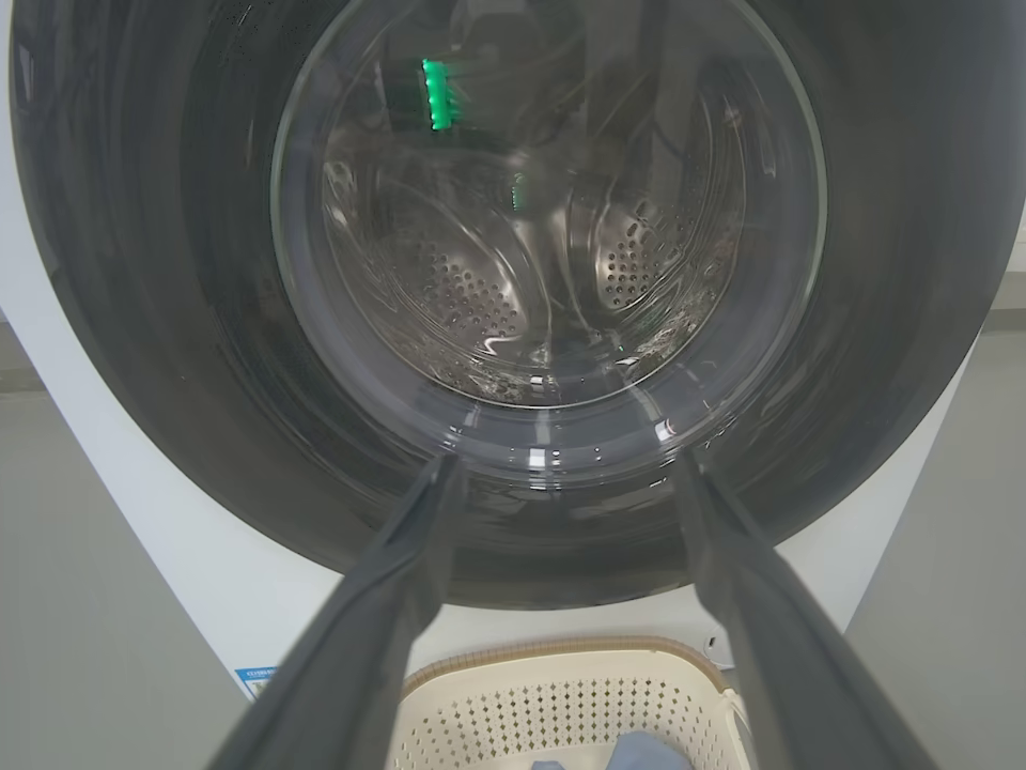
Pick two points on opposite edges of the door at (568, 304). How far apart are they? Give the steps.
True size: about 46.3 cm
Endpoints: (61, 304), (990, 304)
Size in the image = 990 - 61 = 929 px
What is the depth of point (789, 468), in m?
0.340
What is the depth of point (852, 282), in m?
0.286
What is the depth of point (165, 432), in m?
0.278
